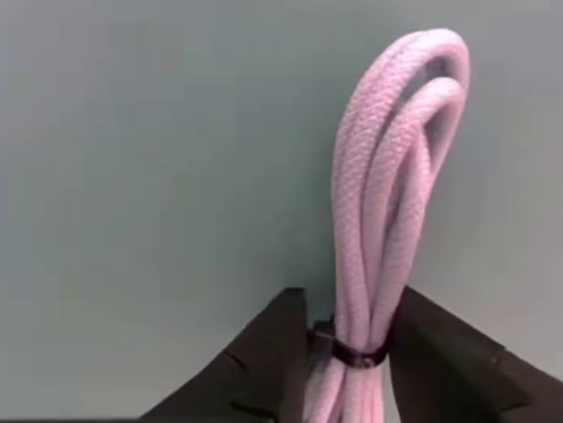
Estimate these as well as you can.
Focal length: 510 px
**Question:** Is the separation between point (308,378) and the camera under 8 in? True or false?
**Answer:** true

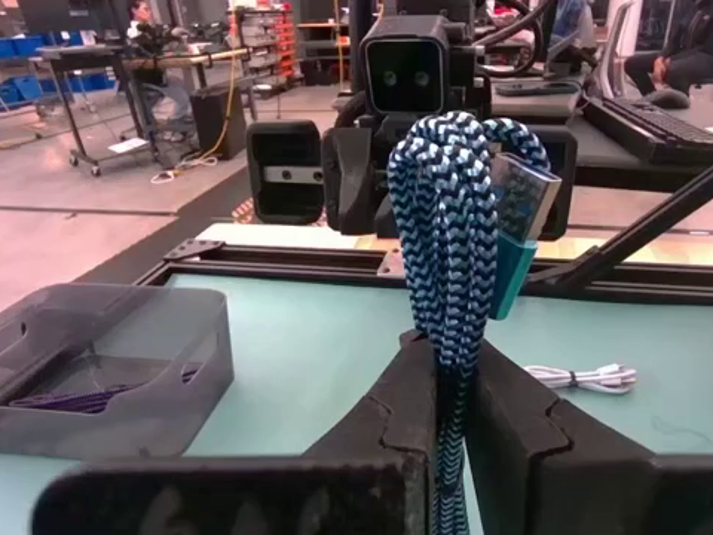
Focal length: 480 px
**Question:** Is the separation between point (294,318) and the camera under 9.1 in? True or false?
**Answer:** false

